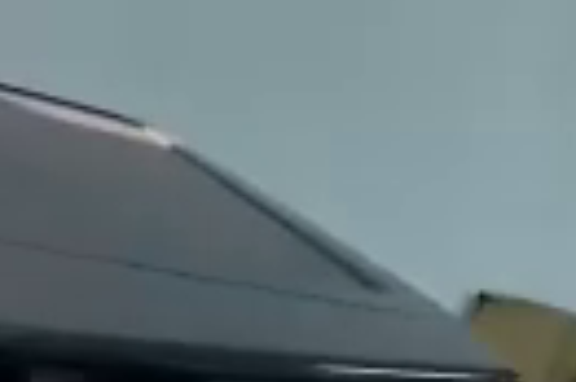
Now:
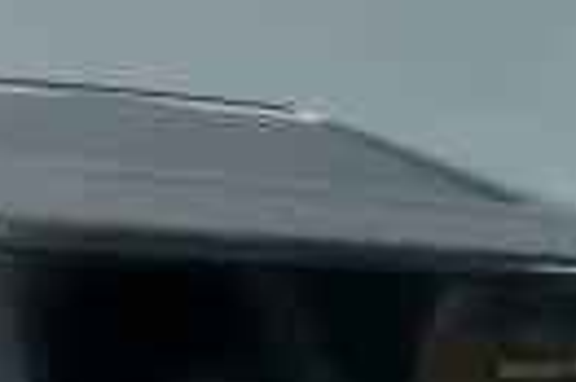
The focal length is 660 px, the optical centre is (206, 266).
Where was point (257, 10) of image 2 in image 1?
[102, 10]
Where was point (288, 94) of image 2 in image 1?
[133, 112]
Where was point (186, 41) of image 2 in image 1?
[27, 29]
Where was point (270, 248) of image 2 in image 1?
[227, 358]
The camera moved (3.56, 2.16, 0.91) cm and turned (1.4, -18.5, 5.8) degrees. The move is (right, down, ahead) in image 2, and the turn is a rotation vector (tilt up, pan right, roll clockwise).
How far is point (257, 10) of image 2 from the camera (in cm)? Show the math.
In image 1: (102, 10)
Lens distortion: too large to triangulate
Estimated depth ≈ 82.3 cm
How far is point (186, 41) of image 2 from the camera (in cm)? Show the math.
In image 1: (27, 29)
Lens distortion: too large to triangulate
Estimated depth ≈ 82.8 cm
